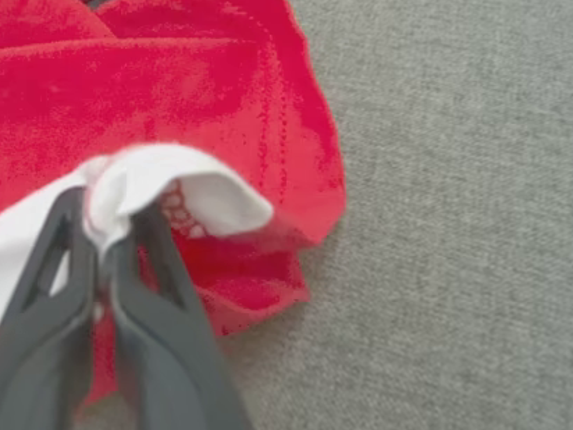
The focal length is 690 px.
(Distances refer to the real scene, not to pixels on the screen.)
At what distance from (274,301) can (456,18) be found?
0.11 metres

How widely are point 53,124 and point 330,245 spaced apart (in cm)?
6.5

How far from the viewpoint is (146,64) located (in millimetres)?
151

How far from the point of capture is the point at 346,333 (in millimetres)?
142

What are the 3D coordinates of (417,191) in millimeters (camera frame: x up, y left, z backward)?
(6, -28, -162)

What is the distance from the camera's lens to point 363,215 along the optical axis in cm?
15.7

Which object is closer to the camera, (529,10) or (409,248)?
(409,248)

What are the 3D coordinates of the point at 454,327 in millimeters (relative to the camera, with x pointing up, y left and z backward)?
(-21, -31, -145)

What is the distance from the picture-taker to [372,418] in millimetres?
134

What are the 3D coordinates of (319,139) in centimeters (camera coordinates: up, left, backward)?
(1.6, -0.7, -15.3)

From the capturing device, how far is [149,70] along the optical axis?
0.496ft

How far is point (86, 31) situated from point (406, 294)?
0.09 metres

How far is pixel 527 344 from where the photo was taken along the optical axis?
0.14 meters

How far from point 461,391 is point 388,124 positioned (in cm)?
6.4

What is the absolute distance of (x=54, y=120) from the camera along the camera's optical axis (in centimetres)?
14.6

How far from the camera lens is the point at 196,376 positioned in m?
0.07

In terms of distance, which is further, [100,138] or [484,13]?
[484,13]

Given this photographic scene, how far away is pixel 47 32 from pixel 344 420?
10.3cm

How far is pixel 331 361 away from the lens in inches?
5.45

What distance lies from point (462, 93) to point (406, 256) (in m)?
0.05
